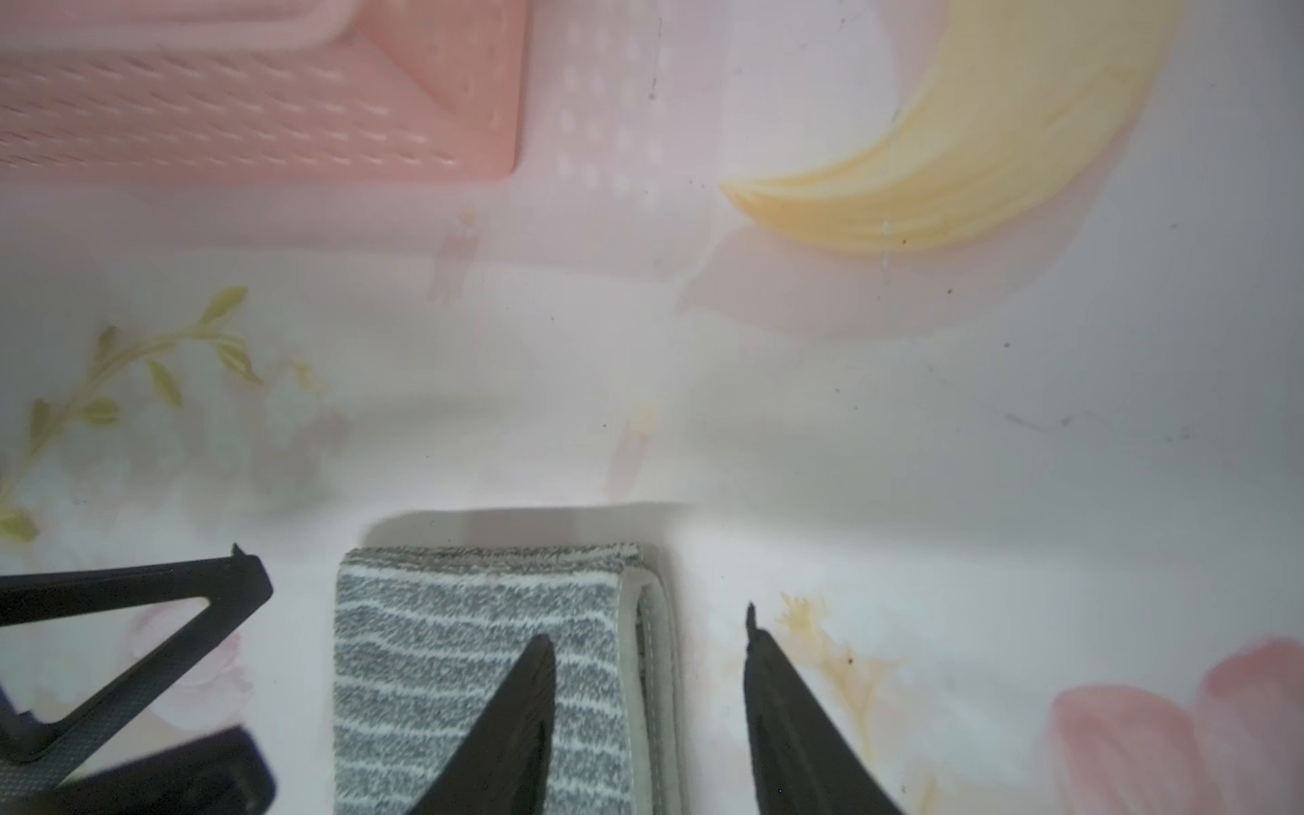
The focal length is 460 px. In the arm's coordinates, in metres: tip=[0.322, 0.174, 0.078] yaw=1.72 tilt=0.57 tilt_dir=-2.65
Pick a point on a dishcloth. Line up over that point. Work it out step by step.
Dishcloth: at (441, 615)
Going straight down, the gripper lands at: (688, 568)
Gap right in the picture ≈ -0.089 m
Gap up in the picture ≈ -0.018 m
Picture right, in the arm's axes = (cos(yaw), sin(yaw)) = (cos(1.72), sin(1.72)) = (-0.149, 0.989)
Picture up, in the arm's axes = (-sin(yaw), cos(yaw)) = (-0.989, -0.149)
Move = gap right × picture right + gap up × picture up = -0.089 × (-0.149, 0.989) + (-0.018) × (-0.989, -0.149) = (0.031, -0.085) m
Goal = tip + move = (0.322, 0.174) + (0.031, -0.085) = (0.353, 0.089) m
Distance to move = √(0.031² + (-0.085)²) = 0.090 m
Lined up already (within 0.02 m)? 0.090 ≥ 0.02, so no
